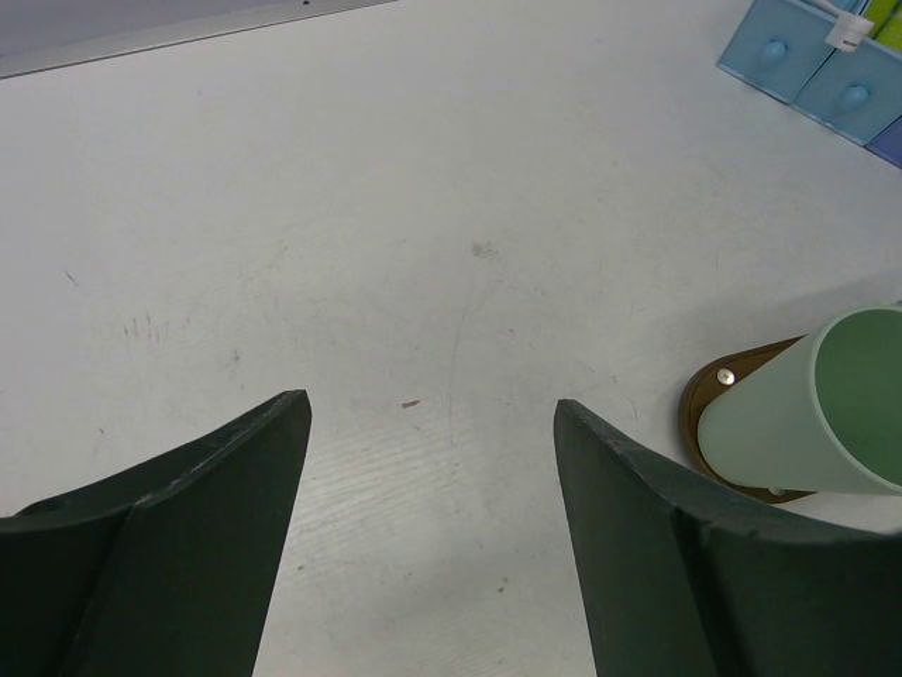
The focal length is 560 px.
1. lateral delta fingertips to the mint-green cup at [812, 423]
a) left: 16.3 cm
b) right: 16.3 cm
b
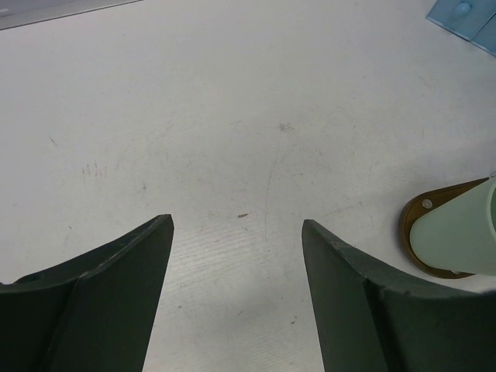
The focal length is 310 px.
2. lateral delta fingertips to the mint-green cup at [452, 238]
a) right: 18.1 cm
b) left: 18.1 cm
a
